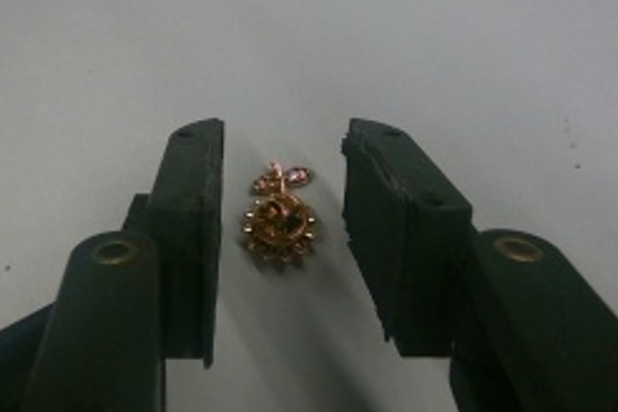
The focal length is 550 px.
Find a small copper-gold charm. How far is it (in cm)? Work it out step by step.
Pixel: (277, 219)
Edge pixels: (275, 258), (286, 169)
Apparent size = √((286 − 275)² + (258 − 169)²) = 90 px
Physical size ≈ 1.9 cm
Depth = focal length × physical size / apparent size = 550 × 1.9 / 90 = 11.6 cm
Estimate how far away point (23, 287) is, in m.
0.109
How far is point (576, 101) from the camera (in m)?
0.121
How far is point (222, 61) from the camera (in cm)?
13.1
